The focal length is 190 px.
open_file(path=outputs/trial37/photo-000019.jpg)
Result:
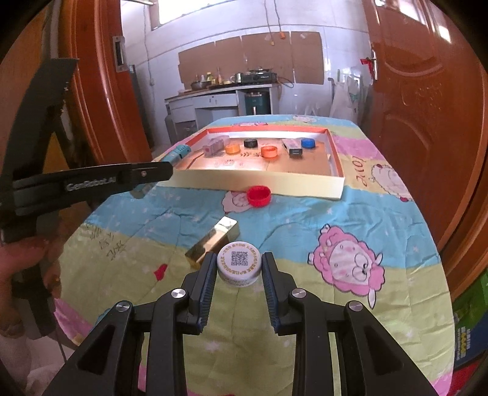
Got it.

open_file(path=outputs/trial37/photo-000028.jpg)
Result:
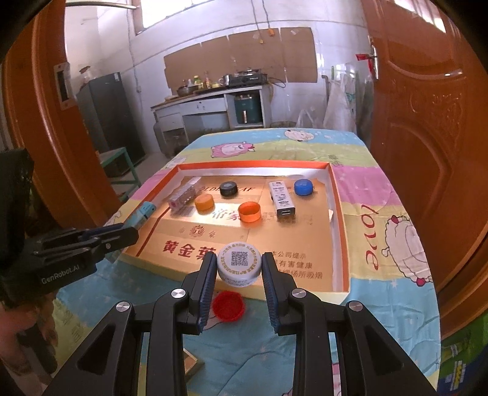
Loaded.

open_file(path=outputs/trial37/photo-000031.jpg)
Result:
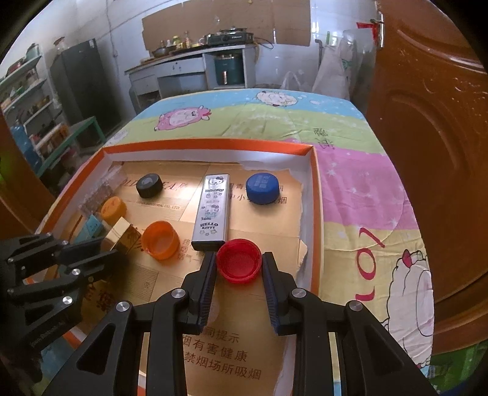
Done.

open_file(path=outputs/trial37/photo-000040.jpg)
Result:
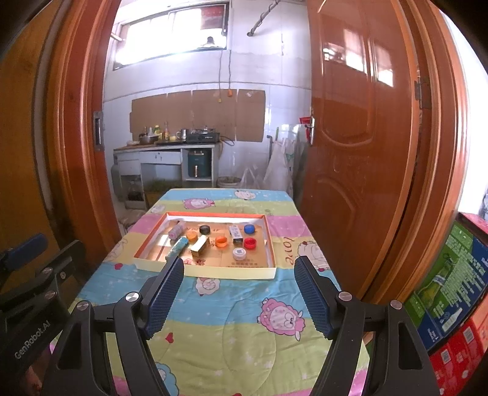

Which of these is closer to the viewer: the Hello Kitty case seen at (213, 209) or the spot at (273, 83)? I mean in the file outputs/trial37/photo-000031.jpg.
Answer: the Hello Kitty case seen at (213, 209)
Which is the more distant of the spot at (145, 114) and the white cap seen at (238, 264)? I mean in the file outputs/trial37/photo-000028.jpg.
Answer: the spot at (145, 114)
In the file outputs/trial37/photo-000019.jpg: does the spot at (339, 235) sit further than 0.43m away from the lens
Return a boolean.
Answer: false
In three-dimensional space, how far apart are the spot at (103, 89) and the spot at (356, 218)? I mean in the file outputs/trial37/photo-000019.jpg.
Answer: about 0.494m
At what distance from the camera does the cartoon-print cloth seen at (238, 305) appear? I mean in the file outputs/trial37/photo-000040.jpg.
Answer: about 0.297m
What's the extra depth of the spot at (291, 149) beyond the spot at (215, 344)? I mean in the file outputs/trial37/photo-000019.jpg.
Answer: about 0.201m
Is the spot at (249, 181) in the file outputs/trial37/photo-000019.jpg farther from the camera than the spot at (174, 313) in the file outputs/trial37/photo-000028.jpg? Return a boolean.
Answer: true
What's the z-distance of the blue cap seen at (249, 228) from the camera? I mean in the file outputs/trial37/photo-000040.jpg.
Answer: about 0.505m
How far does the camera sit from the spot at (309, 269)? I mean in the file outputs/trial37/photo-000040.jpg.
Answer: about 0.096m
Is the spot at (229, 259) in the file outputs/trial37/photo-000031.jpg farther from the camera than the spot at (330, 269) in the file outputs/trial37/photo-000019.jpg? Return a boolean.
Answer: false
